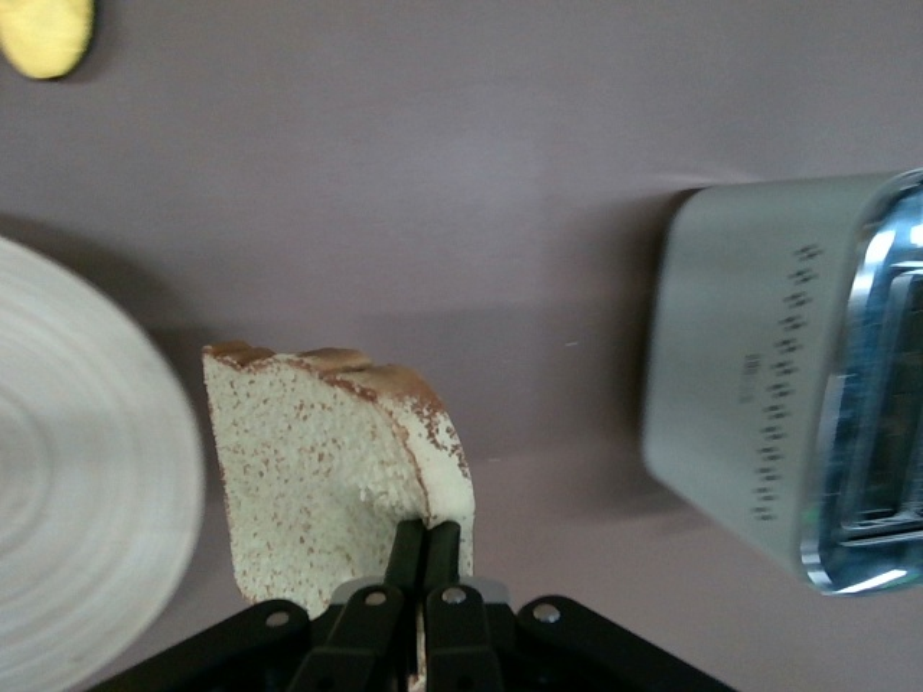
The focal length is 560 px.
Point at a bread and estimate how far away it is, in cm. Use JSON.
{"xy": [318, 463], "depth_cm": 17.5}
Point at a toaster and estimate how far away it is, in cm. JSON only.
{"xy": [763, 417], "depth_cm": 33.4}
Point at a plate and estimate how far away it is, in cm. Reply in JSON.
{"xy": [71, 475], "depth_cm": 33.5}
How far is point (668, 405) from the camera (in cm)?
42.6
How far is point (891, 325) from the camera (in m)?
0.286
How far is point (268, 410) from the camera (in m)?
0.186
